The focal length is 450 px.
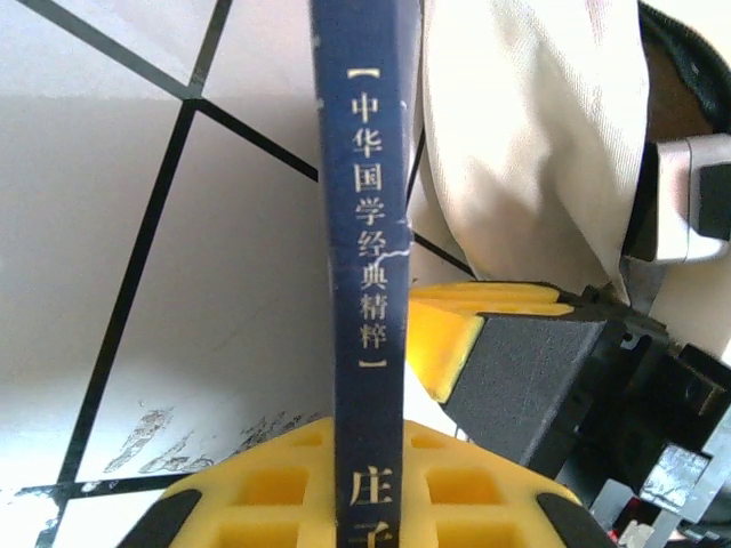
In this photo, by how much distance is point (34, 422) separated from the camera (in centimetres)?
9.8

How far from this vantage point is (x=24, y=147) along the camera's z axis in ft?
0.297

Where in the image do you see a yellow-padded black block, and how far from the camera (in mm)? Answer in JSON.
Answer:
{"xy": [501, 353], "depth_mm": 139}

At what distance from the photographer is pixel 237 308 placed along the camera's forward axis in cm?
13.4

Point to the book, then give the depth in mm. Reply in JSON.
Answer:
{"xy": [362, 228], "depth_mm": 50}

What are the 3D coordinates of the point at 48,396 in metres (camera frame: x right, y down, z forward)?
(-0.070, 0.027, 0.099)

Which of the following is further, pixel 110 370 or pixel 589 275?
pixel 589 275

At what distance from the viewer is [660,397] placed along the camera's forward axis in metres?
0.137

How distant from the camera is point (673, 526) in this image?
134mm

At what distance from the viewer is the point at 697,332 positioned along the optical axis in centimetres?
14.7

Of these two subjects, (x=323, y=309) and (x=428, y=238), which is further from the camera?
(x=428, y=238)

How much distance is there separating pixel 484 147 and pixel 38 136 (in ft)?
0.535

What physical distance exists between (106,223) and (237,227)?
0.035 meters

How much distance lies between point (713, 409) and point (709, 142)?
0.080 meters

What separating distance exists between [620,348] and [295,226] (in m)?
0.110

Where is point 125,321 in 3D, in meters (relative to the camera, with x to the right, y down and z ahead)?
(-0.058, 0.011, 0.110)

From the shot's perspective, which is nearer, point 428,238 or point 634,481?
point 634,481

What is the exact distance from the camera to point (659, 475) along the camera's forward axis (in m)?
0.125

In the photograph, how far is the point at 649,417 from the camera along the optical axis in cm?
13.5
